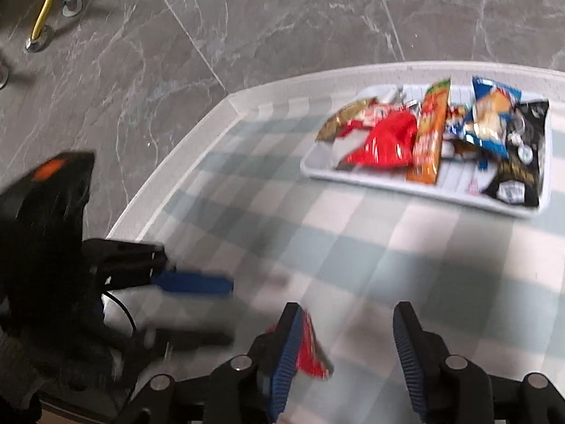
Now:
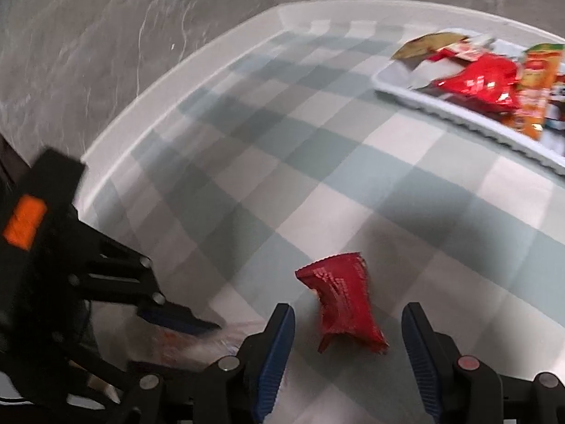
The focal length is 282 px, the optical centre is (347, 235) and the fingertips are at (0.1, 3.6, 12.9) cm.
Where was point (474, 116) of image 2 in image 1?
[381, 179]
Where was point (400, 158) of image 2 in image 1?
[330, 229]
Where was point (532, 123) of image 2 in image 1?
[427, 169]
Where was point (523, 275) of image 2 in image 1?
[431, 303]
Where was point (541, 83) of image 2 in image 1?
[432, 127]
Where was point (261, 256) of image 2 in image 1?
[243, 325]
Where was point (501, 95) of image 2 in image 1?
[395, 155]
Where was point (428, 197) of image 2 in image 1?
[351, 257]
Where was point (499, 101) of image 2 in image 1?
[395, 161]
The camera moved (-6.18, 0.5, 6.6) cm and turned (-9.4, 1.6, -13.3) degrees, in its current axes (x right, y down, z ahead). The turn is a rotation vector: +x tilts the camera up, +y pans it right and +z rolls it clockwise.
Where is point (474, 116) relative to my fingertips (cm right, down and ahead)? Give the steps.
Same point in image 1: (381, 179)
Lens distortion: too large to triangulate
Estimated depth ~ 19.1 cm
Right of the camera ~ 10.0 cm
Down from the camera ~ -9.4 cm
From the fingertips = (right, down, depth) - fingertips = (10.0, -9.4, 19.1) - (0.1, 3.6, 12.9) = (9.9, -13.0, 6.2) cm
Would closing now pinch that exact spot? no
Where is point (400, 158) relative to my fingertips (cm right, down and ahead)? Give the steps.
Same point in image 1: (330, 229)
Lens distortion: small
With the camera's turn undone = (330, 229) rotated by (9.4, -1.6, 13.3) degrees = (329, 178)
Disparity in x = 329 - 400 = -71 px
Pixels from centre = 329 - 347 = -18 px
Depth = (focal length * move right - pixels from centre * move ahead) / disparity = (282 * (-6.18) - (-18) * 6.6) / (-71) = (-1742.76 - (-118.8)) / (-71) = -1623.96 / (-71) = 22.9 cm
Right of the camera ~ 4.5 cm
Down from the camera ~ -6.5 cm
From the fingertips = (right, down, depth) - fingertips = (4.5, -6.5, 22.9) - (0.1, 3.6, 12.9) = (4.4, -10.1, 10.0) cm
Would closing now pinch that exact spot? no
